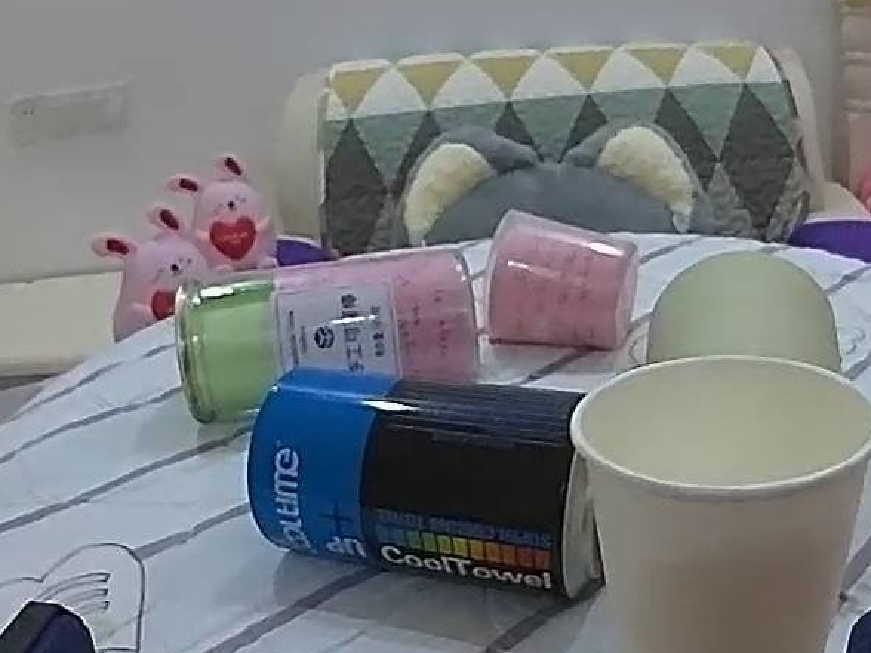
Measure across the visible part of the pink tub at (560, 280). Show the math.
True size ~ 6.2 cm
Edge pixels: (552, 348), (568, 225)
Size in the image = sqrt((568 - 552)**2 + (348 - 225)**2) = 124 px
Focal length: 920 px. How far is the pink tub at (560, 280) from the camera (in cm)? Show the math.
Depth = focal length * true size / size in the image = 920 * 6.2 / 124 = 46.0 cm
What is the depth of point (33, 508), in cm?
34.5
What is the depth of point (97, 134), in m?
1.451
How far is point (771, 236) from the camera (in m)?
1.148
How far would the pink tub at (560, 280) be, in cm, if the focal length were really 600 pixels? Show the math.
Depth = focal length * true size / size in the image = 600 * 6.2 / 124 = 30.0 cm
